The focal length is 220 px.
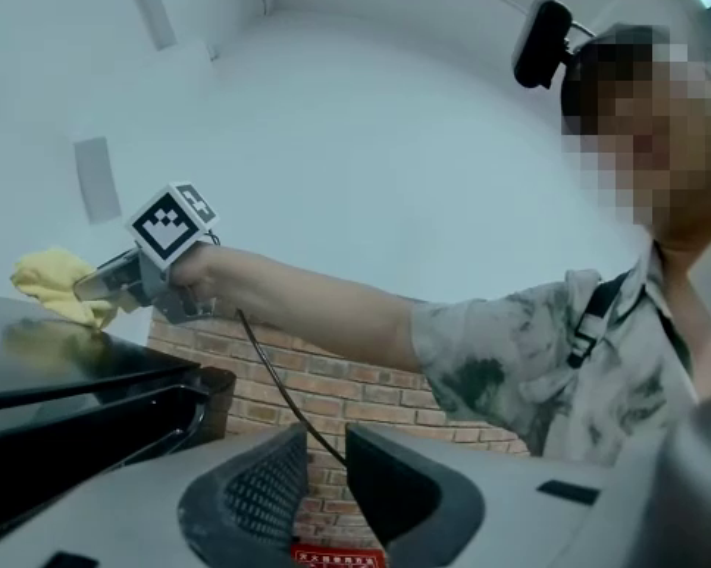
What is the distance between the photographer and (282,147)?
1.886 feet

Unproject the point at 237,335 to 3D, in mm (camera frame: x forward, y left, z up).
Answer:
(587, 350, -148)

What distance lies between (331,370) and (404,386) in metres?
0.244

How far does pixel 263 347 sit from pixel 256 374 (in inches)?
3.44

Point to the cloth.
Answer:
[55,285]

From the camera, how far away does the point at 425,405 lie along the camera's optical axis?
659mm

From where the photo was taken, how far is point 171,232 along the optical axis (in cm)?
18.1

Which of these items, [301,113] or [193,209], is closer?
[193,209]

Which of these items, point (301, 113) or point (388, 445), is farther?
point (301, 113)

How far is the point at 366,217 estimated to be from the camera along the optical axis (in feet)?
1.886

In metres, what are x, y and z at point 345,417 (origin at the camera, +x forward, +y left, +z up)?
(0.601, 0.021, -0.406)

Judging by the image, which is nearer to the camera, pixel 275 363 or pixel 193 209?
pixel 193 209

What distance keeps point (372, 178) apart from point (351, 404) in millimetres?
666

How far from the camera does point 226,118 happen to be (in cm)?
56.8

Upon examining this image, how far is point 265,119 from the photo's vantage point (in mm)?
590

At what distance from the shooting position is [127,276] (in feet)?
0.574

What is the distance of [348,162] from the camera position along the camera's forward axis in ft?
1.986

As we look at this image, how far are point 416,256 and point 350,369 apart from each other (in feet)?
1.239
